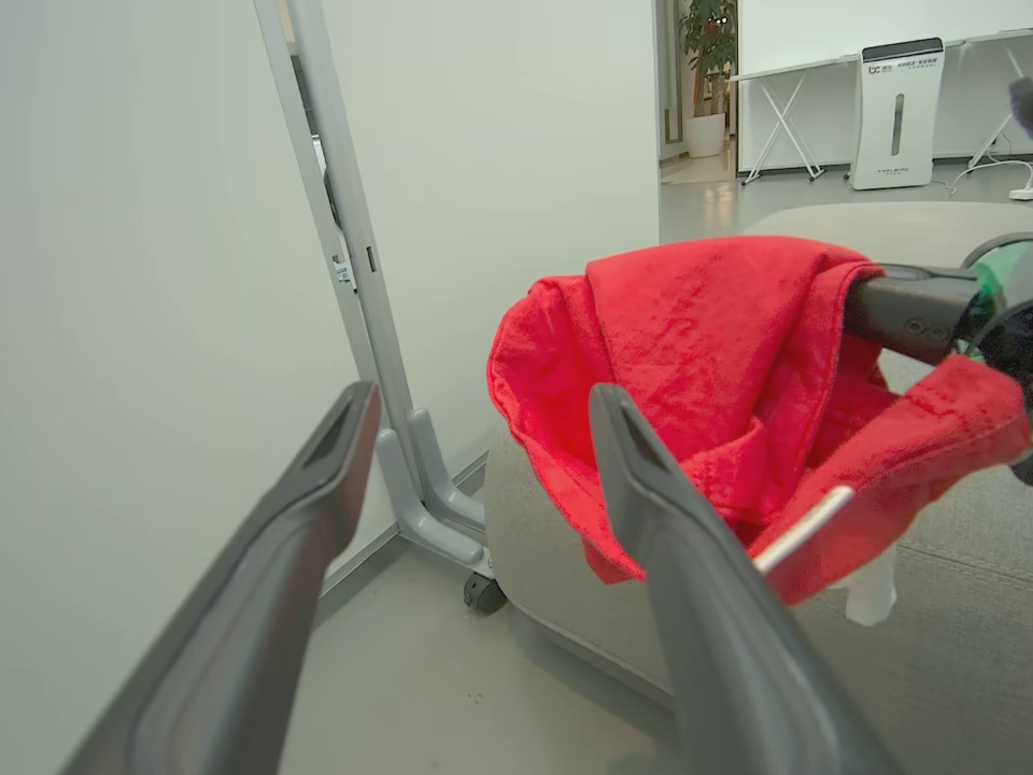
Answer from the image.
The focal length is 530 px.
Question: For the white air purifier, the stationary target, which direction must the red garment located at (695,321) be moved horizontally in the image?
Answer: right

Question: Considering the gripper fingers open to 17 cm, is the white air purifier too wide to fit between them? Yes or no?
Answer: Yes.

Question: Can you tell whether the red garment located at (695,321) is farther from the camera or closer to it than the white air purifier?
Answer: closer

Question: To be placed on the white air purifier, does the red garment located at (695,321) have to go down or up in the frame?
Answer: up

